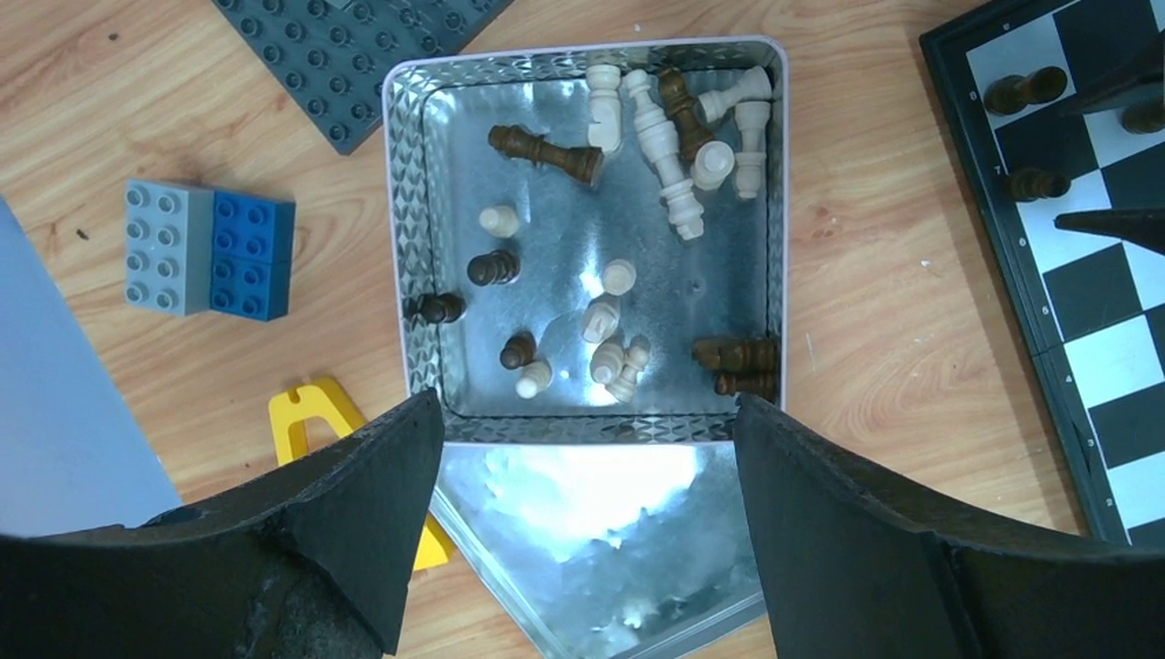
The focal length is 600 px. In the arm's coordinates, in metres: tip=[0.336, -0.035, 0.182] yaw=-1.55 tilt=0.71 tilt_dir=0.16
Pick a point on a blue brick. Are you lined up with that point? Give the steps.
Blue brick: pixel (249, 282)
Spot straight below the gripper: (624, 311)
Offset right in the picture: about -0.195 m
Offset up in the picture: about 0.012 m
Picture right, in the arm's axes = (cos(yaw), sin(yaw)) = (cos(-1.55), sin(-1.55)) = (0.021, -1.000)
Picture up, in the arm's axes = (-sin(yaw), cos(yaw)) = (1.000, 0.021)
Move = offset right * picture right + offset up * picture up = -0.195 * (0.021, -1.000) + 0.012 * (1.000, 0.021) = (0.008, 0.195) m
Target = tip + move = (0.336, -0.035) + (0.008, 0.195) = (0.344, 0.160) m
Length of the move = sqrt(0.008^2 + 0.195^2) = 0.195 m
Lined up (within 0.02 m)? 0.195 >= 0.02, so no
